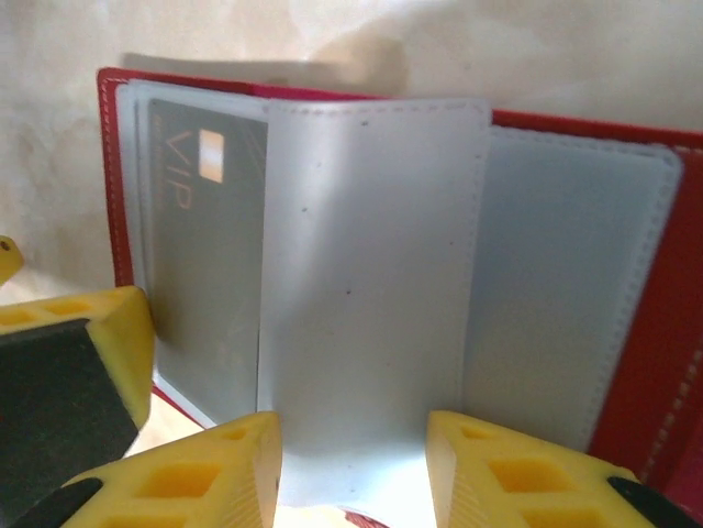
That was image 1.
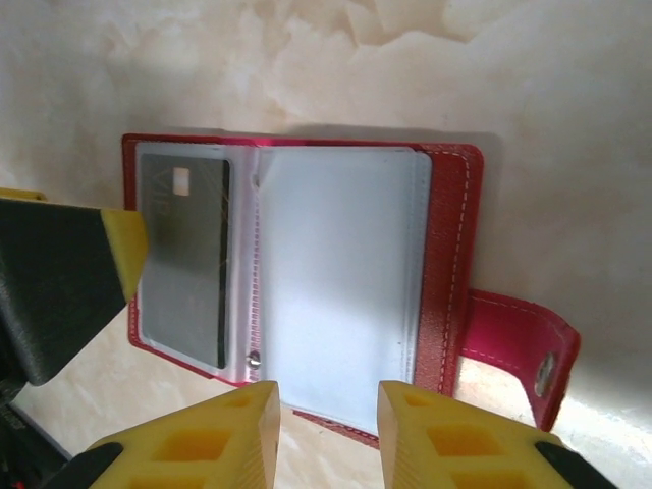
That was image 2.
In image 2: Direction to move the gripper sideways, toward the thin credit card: left.
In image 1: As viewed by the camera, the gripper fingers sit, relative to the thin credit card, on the right.
